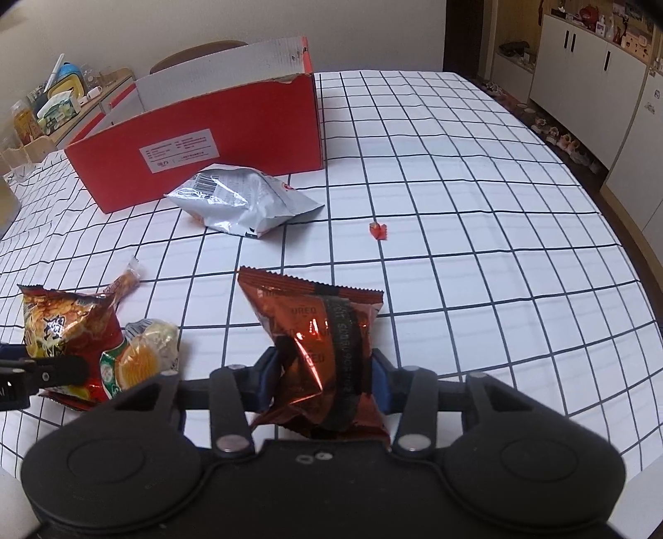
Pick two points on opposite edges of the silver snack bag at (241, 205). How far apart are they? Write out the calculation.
True span ≈ 6.0 cm
Edges: (231, 234), (256, 169)
Span in pixels = sqrt((256 - 231)^2 + (234 - 169)^2) = 70 px
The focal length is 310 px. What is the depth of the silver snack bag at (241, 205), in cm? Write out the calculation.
Depth = focal length * true span / span in pixels = 310 * 6.0 / 70 = 26.6 cm
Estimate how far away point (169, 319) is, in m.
0.217
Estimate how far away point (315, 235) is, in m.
0.251
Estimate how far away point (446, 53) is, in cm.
212.9
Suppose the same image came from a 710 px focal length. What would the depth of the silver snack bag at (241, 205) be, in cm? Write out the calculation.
Depth = focal length * true span / span in pixels = 710 * 6.0 / 70 = 60.9 cm
